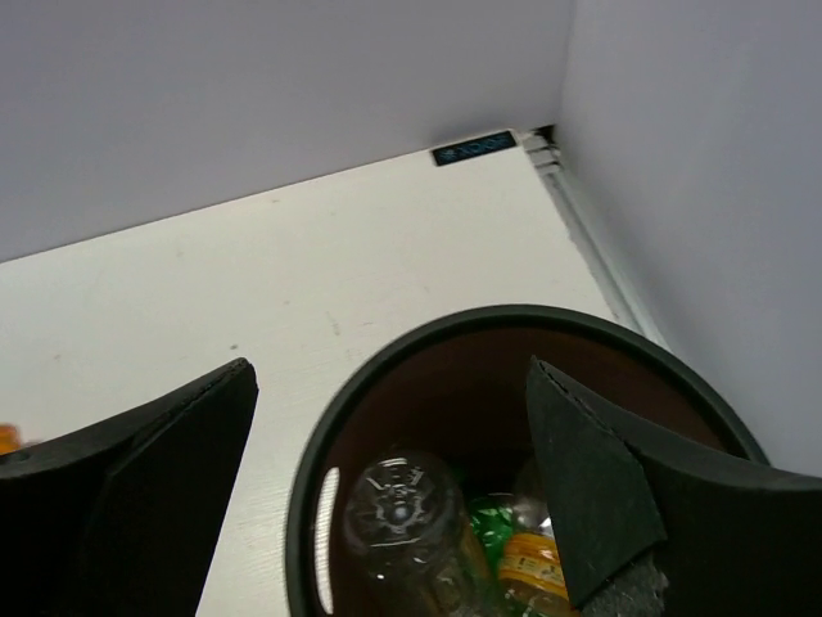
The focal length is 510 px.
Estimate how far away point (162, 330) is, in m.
0.560
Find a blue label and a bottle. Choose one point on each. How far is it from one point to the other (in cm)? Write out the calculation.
Blue label: at (489, 144), depth ~ 64.7 cm
Bottle: at (406, 527), depth ~ 23.4 cm
Difference in the image plane ~ 33.6 cm
Depth difference = 64.7 - 23.4 = 41.3 cm
Total distance = sqrt(difference in the image plane**2 + depth difference**2) = sqrt(33.6**2 + 41.3**2) = 53.2 cm
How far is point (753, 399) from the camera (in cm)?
42.1
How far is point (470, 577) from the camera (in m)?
0.245
